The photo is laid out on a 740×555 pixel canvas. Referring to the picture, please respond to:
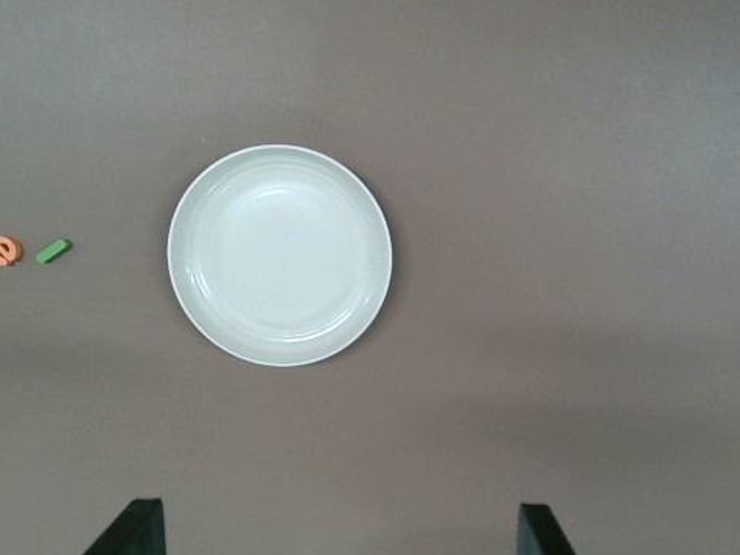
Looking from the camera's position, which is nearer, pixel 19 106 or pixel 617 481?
pixel 19 106

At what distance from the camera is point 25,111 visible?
54.3 centimetres

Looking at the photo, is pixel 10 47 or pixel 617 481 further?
pixel 617 481

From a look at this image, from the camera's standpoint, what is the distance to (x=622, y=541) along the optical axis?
0.60 m

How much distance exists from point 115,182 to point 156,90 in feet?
0.30

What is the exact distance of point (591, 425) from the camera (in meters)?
0.58

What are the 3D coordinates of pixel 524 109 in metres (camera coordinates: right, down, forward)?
(0.138, -0.149, 0.536)

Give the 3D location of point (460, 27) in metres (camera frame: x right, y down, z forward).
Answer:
(0.079, -0.217, 0.525)

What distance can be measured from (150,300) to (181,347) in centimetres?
5.3

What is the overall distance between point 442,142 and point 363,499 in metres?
0.36

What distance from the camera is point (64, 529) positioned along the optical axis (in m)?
0.61

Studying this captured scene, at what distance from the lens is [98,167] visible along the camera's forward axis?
551 millimetres

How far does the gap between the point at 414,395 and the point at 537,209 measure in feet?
0.69

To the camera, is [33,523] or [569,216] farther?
[33,523]

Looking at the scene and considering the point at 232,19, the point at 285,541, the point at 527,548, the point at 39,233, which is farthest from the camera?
the point at 285,541

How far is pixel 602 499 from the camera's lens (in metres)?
0.60

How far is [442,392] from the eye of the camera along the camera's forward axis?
581 mm

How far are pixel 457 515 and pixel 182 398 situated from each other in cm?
29.9

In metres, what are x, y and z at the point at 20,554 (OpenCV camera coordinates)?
(-0.362, 0.287, 0.619)

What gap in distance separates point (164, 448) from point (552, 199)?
0.45 metres

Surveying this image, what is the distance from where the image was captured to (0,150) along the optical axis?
1.803 feet

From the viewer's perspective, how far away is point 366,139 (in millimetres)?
543

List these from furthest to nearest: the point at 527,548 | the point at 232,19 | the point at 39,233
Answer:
the point at 39,233 → the point at 232,19 → the point at 527,548
